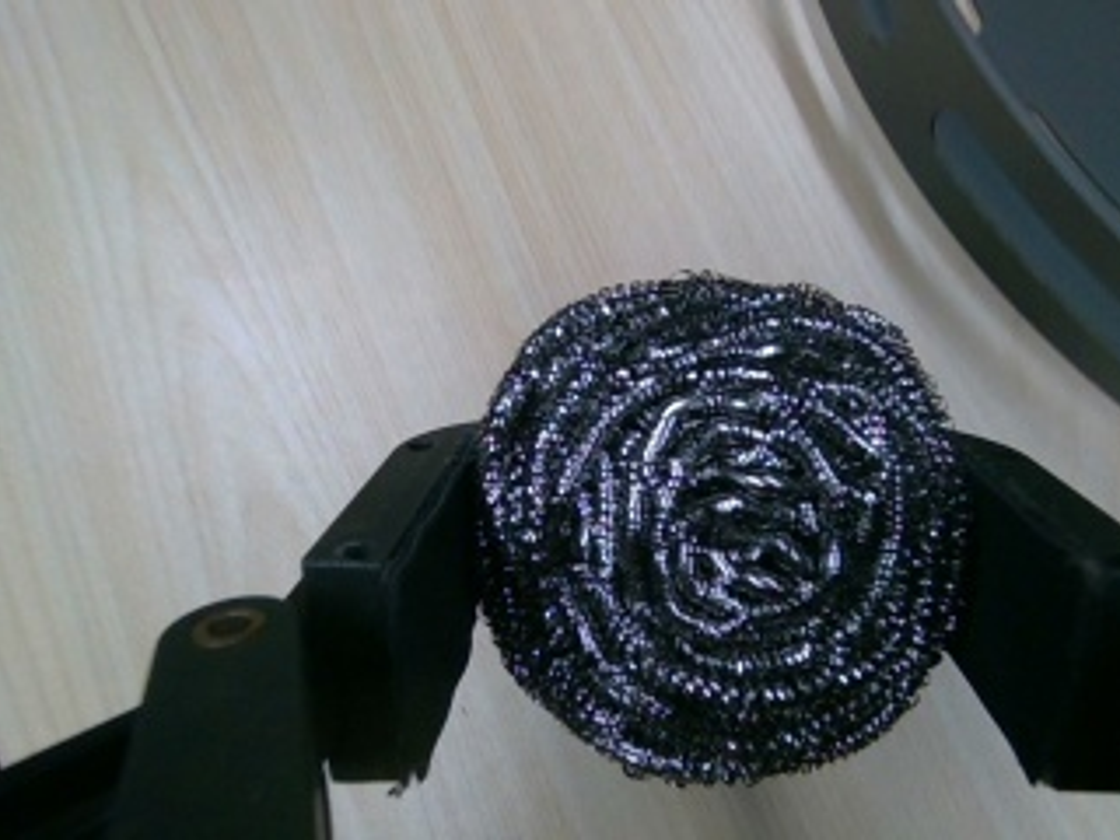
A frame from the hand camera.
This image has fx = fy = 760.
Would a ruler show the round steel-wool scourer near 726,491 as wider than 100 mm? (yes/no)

no

